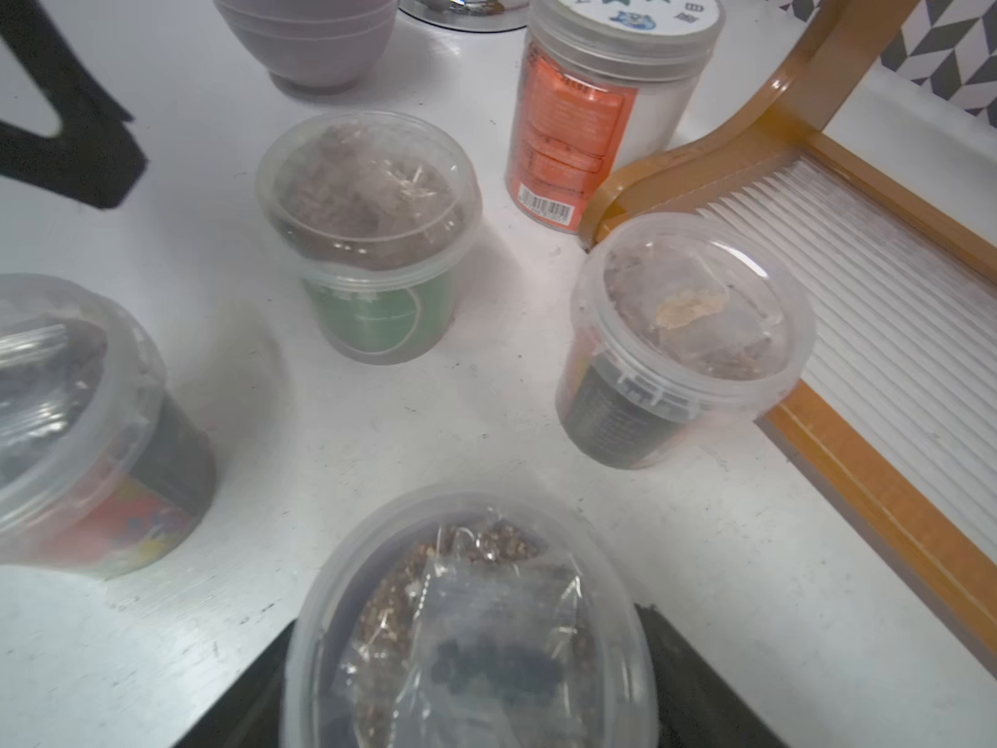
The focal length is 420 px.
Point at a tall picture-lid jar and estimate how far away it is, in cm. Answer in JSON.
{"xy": [618, 58], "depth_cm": 17.1}
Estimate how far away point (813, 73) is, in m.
0.216
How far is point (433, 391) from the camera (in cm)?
18.1
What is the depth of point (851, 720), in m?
0.134
